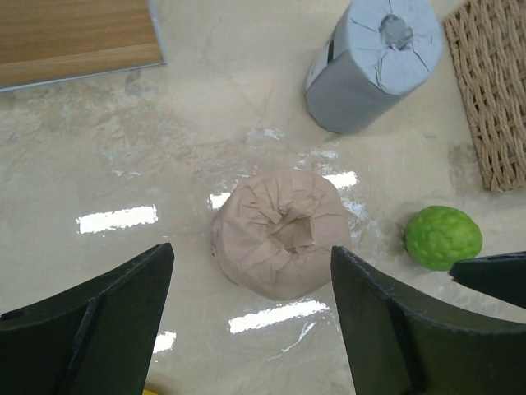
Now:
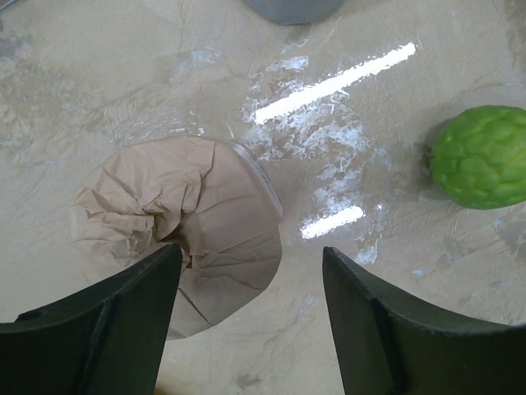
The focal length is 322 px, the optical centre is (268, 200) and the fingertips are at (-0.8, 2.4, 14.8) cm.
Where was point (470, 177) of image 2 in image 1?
[433, 243]
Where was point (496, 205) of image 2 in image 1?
[446, 266]
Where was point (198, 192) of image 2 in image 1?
[316, 205]
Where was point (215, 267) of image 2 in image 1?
[316, 253]
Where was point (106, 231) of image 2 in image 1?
[257, 215]
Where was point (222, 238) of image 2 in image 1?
[324, 236]
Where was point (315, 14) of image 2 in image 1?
[349, 129]
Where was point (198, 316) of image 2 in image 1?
[300, 285]
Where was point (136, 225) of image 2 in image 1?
[273, 217]
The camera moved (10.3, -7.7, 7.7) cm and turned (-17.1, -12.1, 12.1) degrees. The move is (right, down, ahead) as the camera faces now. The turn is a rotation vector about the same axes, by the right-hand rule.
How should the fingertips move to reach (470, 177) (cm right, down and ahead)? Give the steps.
In image 1: (433, 243)
Lens distortion: small
Without the rotation = (433, 243) rotated by (17.1, 12.1, -12.1) degrees = (532, 95)
Shift in y = 95 - 177 = -82 px
Pixels from centre = 95 - 200 = -105 px
Depth = (focal length * move down - pixels from centre * move ahead) / shift = (322 * (-7.7) - (-105) * 7.7) / (-82) = (-2479.4 - (-808.5)) / (-82) = -1670.9 / (-82) = 20.4 cm
Right of the camera ~ 13.0 cm
Down from the camera ~ -1.5 cm
Offset = (right, down, depth) - fingertips = (13.0, -1.5, 20.4) - (-0.8, 2.4, 14.8) = (13.8, -3.9, 5.6) cm
Is that point where the fingertips would close? no
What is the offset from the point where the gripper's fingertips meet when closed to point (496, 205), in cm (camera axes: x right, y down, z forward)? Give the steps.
In image 1: (446, 266)
Lens distortion: small
Without the rotation = (446, 266) rotated by (17.1, 12.1, -12.1) degrees = (550, 119)
Shift in y = 119 - 205 = -86 px
Pixels from centre = 119 - 200 = -81 px
Depth = (focal length * move down - pixels from centre * move ahead) / shift = (322 * (-7.7) - (-81) * 7.7) / (-86) = (-2479.4 - (-623.7)) / (-86) = -1855.7 / (-86) = 21.6 cm
Right of the camera ~ 15.6 cm
Down from the camera ~ 0.4 cm
Offset = (right, down, depth) - fingertips = (15.6, 0.4, 21.6) - (-0.8, 2.4, 14.8) = (16.4, -2.0, 6.8) cm
Is that point where the fingertips would close? no
